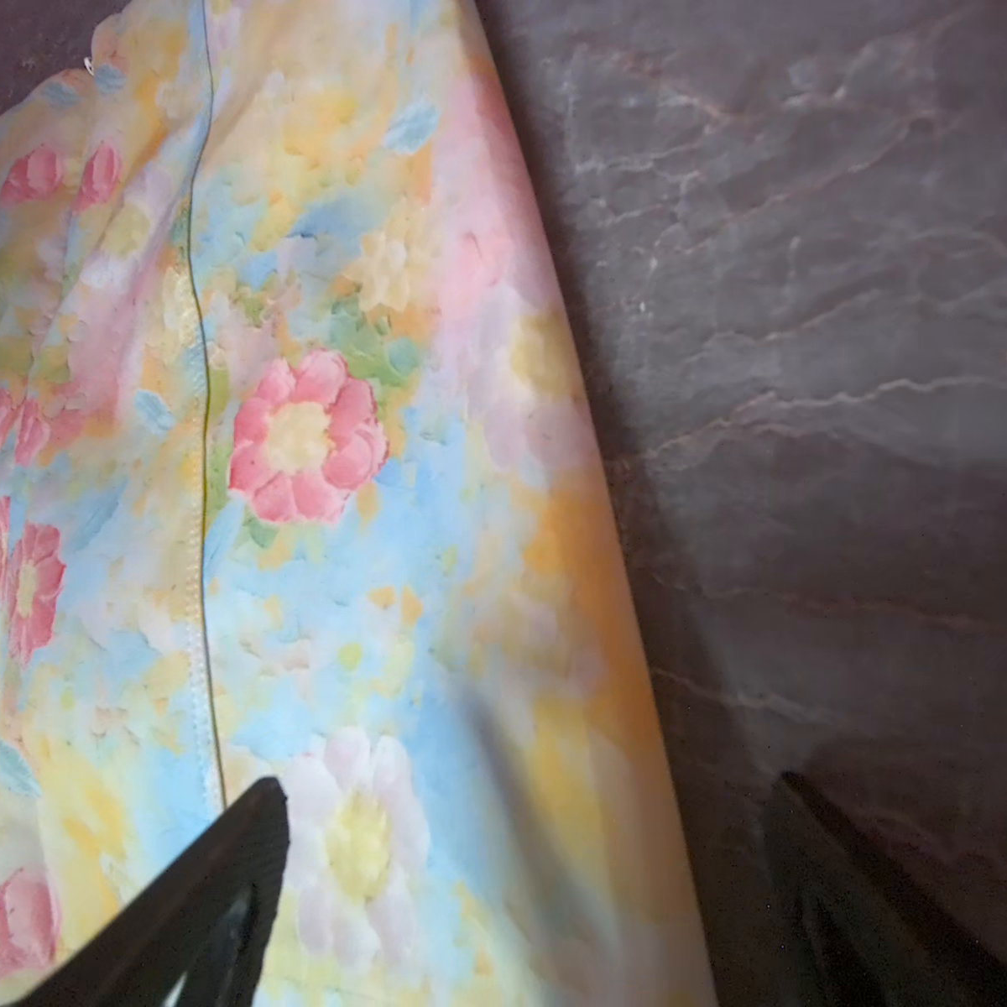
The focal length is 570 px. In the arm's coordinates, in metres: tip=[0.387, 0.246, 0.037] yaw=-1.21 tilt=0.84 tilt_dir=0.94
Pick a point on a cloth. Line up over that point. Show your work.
Cloth: pixel (240, 543)
Going straight down, the gripper lands at: (527, 812)
Offset right in the image ≈ -0.086 m
Offset up in the image ≈ 0.047 m
Image right, in the arm's axes = (cos(yaw), sin(yaw)) = (cos(-1.21), sin(-1.21)) = (0.353, -0.936)
Image up, in the arm's axes = (-sin(yaw), cos(yaw)) = (0.936, 0.353)
Move = offset right × image right + offset up × image up = -0.086 × (0.353, -0.936) + 0.047 × (0.936, 0.353) = (0.014, 0.097) m
Goal = tip + move = (0.387, 0.246) + (0.014, 0.097) = (0.401, 0.343) m
Length of the move = √(0.014² + 0.097²) = 0.098 m
Already lined up (within 0.02 m)? 0.098 ≥ 0.02, so no
